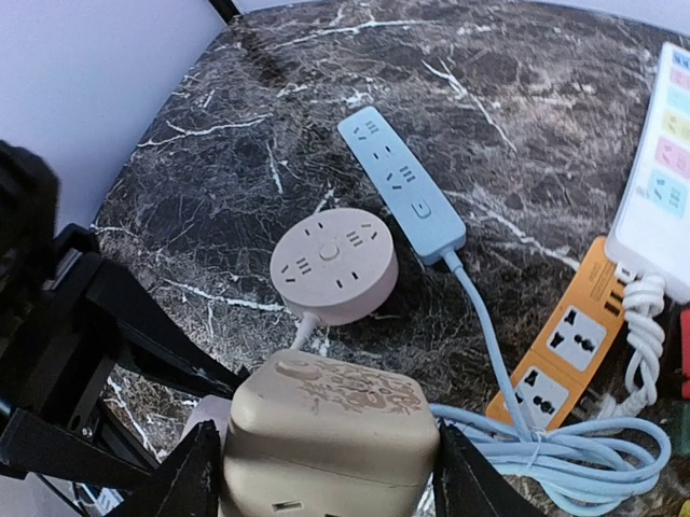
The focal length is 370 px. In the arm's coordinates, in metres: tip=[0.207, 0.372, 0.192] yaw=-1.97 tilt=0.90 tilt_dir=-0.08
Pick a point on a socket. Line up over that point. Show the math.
Socket: at (396, 172)
Where the gripper would land: (336, 447)
Offset right in the image ≈ -0.008 m (as if seen from straight overhead; perspective puts the point's pixel right of the landing spot)
Offset up in the image ≈ 0.201 m
Image right, in the arm's axes = (cos(yaw), sin(yaw)) = (cos(-1.97), sin(-1.97)) = (-0.389, -0.921)
Image up, in the arm's axes = (-sin(yaw), cos(yaw)) = (0.921, -0.389)
Move = offset right × image right + offset up × image up = -0.008 × (-0.389, -0.921) + 0.201 × (0.921, -0.389) = (0.188, -0.071) m
Target = tip + move = (0.207, 0.372) + (0.188, -0.071) = (0.395, 0.301) m
Length of the move = √(0.188² + (-0.071)²) = 0.201 m
Lined up before the move (within 0.02 m)? 0.201 ≥ 0.02, so no
